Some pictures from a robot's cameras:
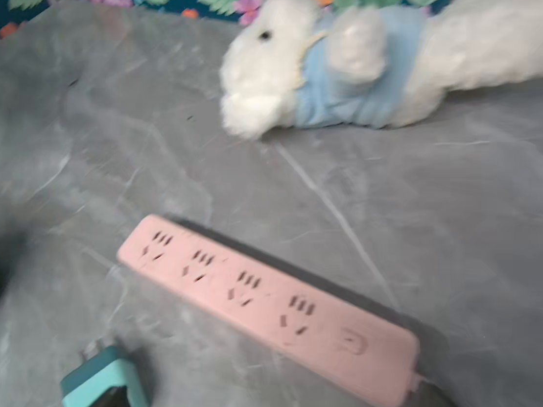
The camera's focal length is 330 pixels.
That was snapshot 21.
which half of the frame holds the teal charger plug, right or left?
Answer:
left
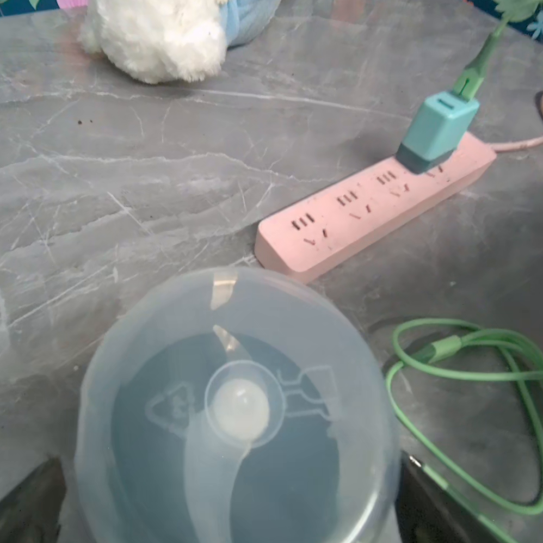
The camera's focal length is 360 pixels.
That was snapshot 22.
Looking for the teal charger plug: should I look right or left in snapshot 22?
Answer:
right
